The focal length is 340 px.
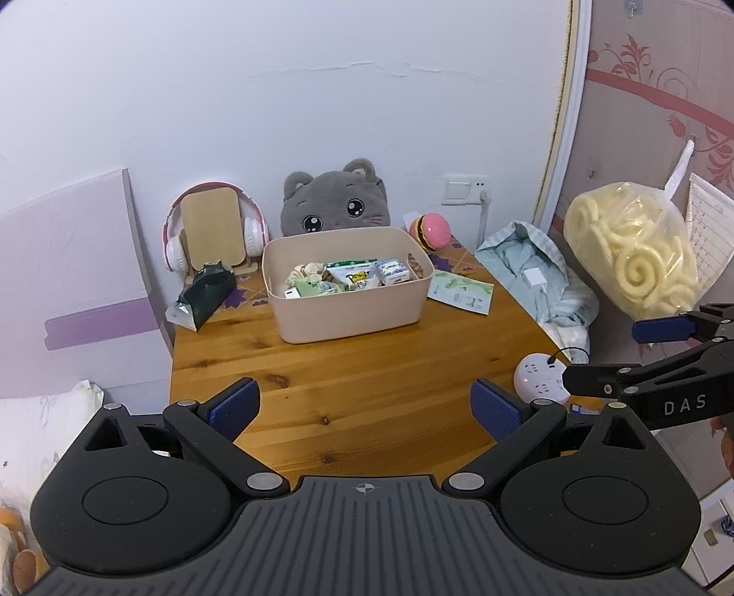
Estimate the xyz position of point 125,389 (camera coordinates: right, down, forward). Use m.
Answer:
(-0.704, 0.260, 0.799)

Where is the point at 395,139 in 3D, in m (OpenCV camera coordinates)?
(0.074, -0.403, 0.794)

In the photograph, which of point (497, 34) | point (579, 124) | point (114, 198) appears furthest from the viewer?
point (579, 124)

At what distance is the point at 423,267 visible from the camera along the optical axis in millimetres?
682

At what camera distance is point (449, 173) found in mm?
908

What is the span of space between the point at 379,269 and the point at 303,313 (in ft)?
0.576

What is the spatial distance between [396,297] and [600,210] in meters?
0.535

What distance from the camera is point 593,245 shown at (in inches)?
25.03

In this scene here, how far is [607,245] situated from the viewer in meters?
0.591

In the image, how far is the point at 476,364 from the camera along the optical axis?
2.008 feet

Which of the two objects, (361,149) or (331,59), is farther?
(361,149)

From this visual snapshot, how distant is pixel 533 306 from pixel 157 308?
98.1cm

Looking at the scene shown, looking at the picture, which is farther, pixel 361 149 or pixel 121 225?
pixel 361 149

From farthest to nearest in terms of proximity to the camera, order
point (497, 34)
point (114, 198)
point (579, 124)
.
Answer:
point (579, 124), point (497, 34), point (114, 198)

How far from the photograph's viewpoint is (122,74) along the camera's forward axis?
1.511ft

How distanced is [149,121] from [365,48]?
504 mm

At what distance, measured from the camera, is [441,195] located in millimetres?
946

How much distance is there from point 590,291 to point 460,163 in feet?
1.690

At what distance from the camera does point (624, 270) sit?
0.565m

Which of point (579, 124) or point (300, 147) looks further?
point (579, 124)

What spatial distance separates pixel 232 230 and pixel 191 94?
335mm

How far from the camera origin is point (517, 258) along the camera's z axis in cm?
96.6

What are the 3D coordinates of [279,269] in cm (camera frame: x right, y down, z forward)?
(-18.7, -6.6, 72.6)
